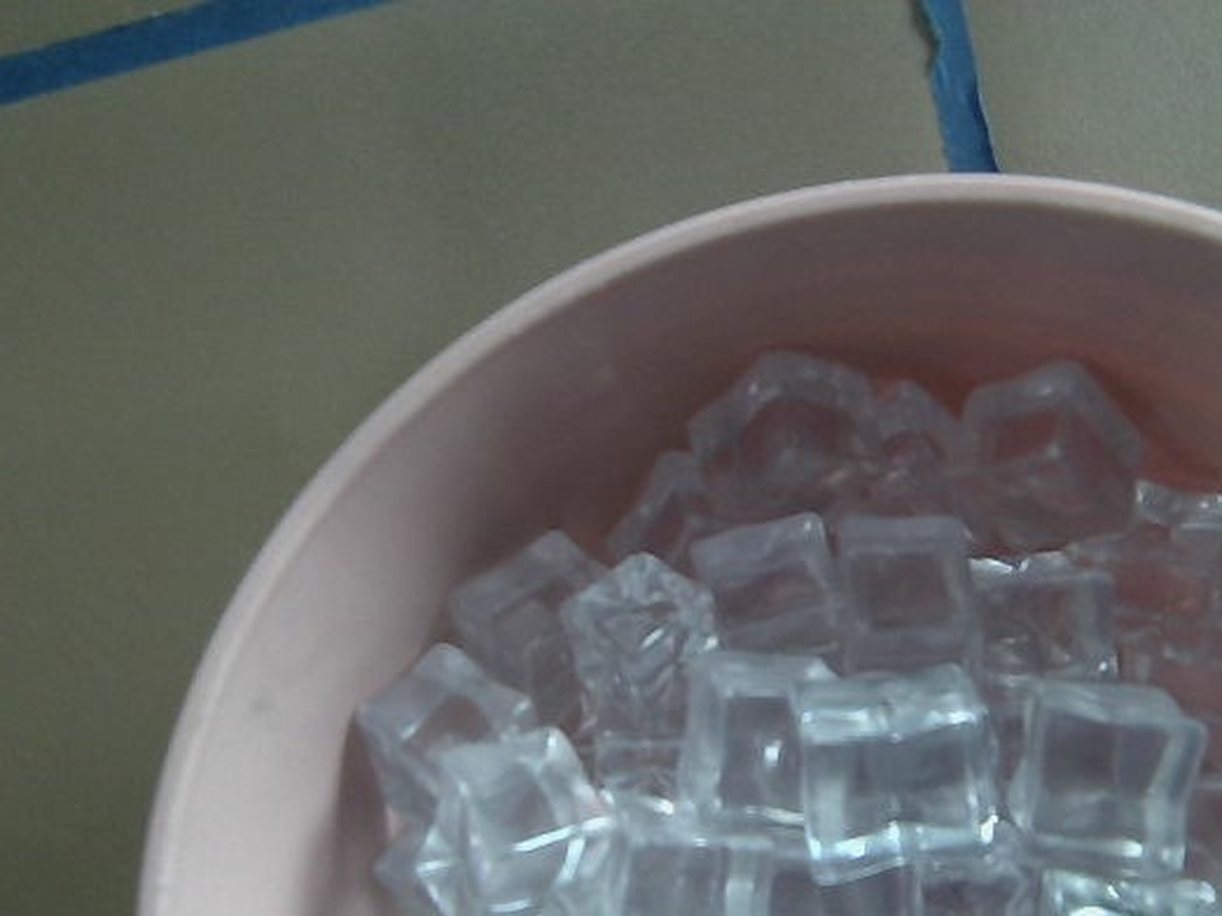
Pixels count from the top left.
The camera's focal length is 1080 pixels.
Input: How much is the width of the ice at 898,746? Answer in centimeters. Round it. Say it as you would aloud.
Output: Three centimetres.
